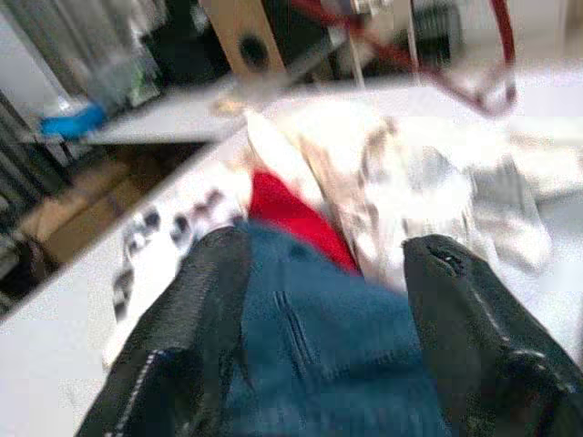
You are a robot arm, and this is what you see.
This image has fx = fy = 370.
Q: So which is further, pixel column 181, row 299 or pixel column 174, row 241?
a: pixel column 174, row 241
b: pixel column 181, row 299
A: a
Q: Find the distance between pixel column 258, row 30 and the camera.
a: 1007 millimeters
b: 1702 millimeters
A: a
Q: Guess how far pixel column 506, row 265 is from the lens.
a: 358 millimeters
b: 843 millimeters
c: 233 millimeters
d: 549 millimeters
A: a
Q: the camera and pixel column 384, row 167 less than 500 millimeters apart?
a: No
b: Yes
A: b
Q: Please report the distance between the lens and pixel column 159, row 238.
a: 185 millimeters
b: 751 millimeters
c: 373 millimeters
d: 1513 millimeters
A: c
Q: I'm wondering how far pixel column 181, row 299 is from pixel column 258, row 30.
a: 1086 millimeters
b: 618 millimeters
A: a
